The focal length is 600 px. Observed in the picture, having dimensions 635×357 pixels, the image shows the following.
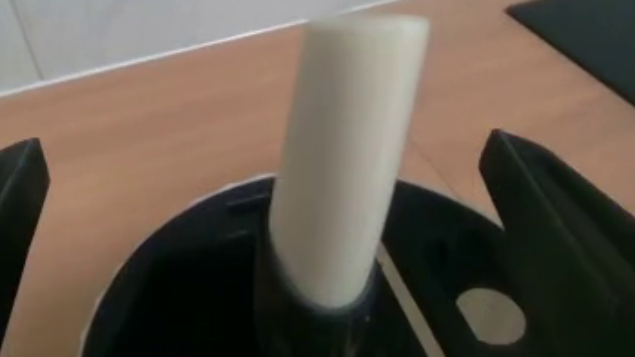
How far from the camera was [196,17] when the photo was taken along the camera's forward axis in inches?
25.67

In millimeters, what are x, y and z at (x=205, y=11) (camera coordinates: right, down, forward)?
(-126, -187, 653)

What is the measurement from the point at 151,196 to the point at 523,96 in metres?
0.312

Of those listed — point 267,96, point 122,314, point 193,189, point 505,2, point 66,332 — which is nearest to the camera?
point 122,314

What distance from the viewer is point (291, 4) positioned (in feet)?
2.280

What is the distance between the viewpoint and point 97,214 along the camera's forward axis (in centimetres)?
46.3

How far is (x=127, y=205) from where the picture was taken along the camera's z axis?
47.3cm

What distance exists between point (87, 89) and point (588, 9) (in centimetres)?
50.5

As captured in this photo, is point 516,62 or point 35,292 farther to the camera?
point 516,62

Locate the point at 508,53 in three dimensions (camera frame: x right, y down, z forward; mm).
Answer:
(172, -115, 577)

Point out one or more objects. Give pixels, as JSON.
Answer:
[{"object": "cream-handled utensil", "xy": [345, 192]}]

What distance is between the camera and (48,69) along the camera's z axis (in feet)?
2.011

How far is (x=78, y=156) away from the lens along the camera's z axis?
1.685ft

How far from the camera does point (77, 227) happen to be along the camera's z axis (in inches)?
17.74

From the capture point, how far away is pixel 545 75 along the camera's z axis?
21.26 inches

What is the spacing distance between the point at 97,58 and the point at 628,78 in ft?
1.662

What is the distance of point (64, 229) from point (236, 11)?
1.104ft

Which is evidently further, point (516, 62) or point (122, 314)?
point (516, 62)
